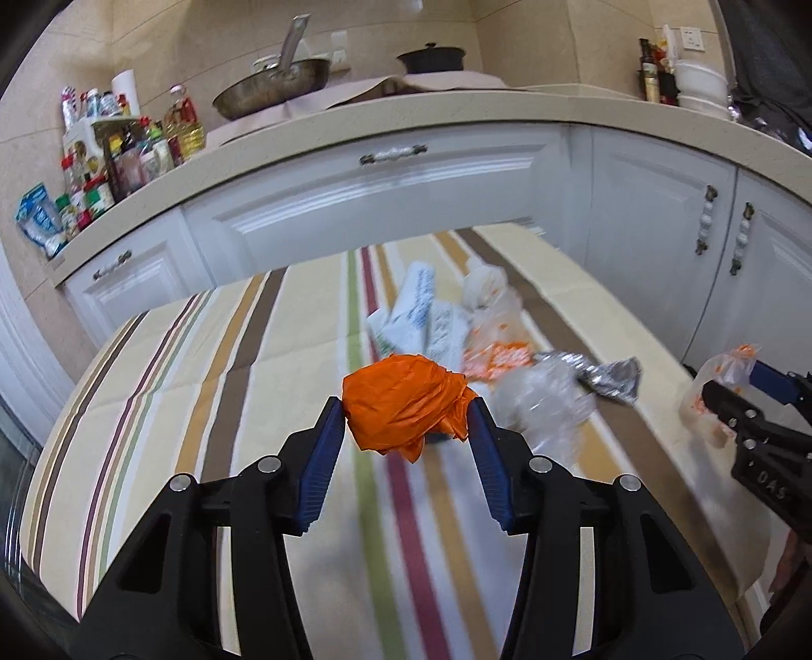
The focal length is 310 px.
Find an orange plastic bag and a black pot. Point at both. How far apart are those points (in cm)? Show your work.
Orange plastic bag: pixel (396, 399), depth ≈ 10.6 cm
Black pot: pixel (418, 58), depth ≈ 58.0 cm
Offset in the image plane ≈ 71.3 cm
Depth offset = 58.0 - 10.6 = 47.4 cm
Straight-line distance = √(offset in the image plane² + depth offset²) = √(71.3² + 47.4²) = 85.6 cm
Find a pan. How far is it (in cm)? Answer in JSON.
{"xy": [285, 81], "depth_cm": 48.2}
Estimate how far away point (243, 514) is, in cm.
5.3
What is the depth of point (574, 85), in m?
0.530
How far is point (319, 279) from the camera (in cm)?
39.2
